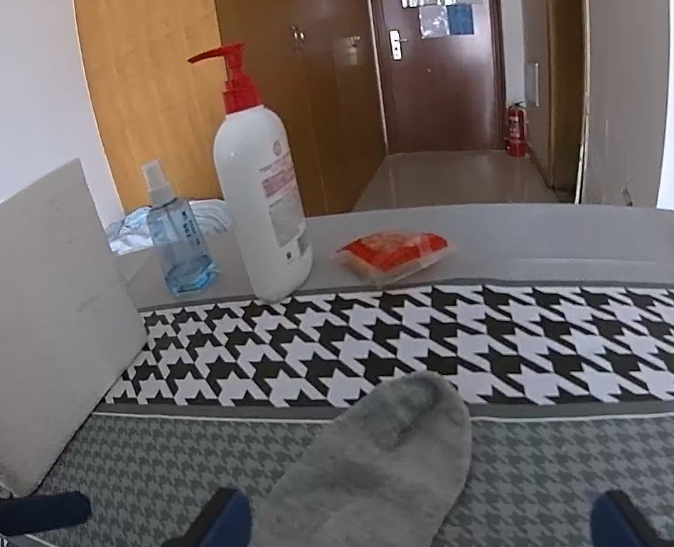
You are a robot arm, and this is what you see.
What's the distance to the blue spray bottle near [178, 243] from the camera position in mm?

Roughly 376 millimeters from the viewpoint.

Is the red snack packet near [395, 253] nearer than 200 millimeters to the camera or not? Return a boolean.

false

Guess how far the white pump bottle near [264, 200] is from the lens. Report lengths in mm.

About 306 millimeters from the camera.

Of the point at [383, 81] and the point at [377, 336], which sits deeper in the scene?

The point at [383, 81] is further.

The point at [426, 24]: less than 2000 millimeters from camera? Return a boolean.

false

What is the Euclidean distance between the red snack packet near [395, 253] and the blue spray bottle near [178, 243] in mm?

Roughly 195 millimeters in a straight line.

